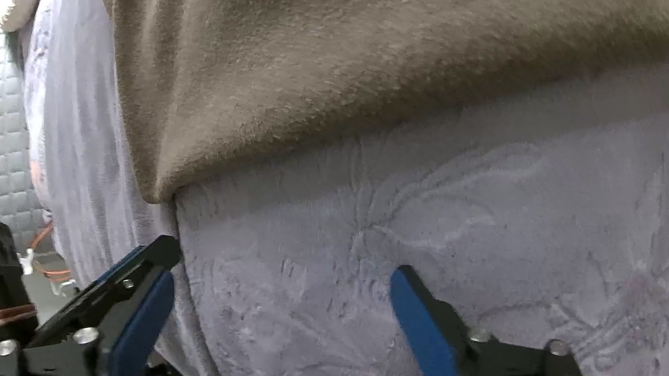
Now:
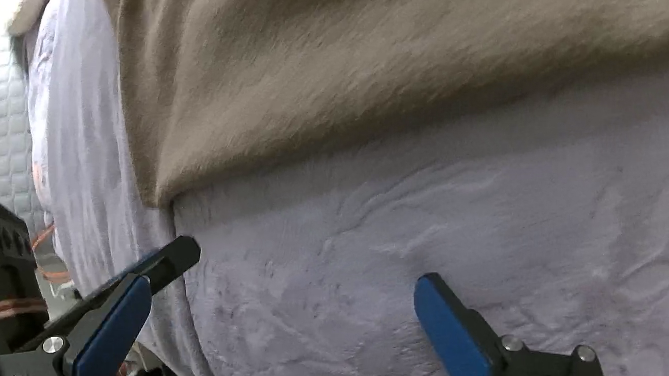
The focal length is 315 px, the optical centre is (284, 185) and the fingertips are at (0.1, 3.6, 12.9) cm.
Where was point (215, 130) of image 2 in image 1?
[221, 115]
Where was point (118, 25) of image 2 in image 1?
[113, 10]
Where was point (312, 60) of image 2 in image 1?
[333, 34]
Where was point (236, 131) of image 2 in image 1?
[246, 116]
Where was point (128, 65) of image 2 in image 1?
[125, 52]
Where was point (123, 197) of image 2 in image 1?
[121, 192]
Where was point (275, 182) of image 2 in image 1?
[291, 172]
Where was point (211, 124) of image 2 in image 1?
[217, 109]
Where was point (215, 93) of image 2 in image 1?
[220, 75]
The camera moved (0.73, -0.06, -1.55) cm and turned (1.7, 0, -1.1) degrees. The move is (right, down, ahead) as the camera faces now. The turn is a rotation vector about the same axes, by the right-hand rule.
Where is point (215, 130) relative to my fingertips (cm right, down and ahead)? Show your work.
In image 1: (221, 115)
Lens distortion: small
Corrected for the turn = (221, 115) rotated by (-1.7, 0, 1.1) degrees = (223, 124)
Disparity in x = 223 - 215 = 8 px, too small to triangulate
Depth by eye ≈ 16.7 cm
Right of the camera ≈ -3.8 cm
Down from the camera ≈ -3.0 cm
From the fingertips = (right, down, depth) - fingertips = (-3.8, -3.0, 16.7) - (0.1, 3.6, 12.9) = (-3.9, -6.6, 3.8) cm
Between the fingers? no
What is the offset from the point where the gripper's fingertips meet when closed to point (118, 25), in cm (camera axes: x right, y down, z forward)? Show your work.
In image 1: (113, 10)
Lens distortion: too large to triangulate
Depth by eye ≈ 23.5 cm
Right of the camera ≈ -15.4 cm
Down from the camera ≈ -14.9 cm
From the fingertips = (right, down, depth) - fingertips = (-15.4, -14.9, 23.5) - (0.1, 3.6, 12.9) = (-15.5, -18.5, 10.6) cm
Between the fingers? no
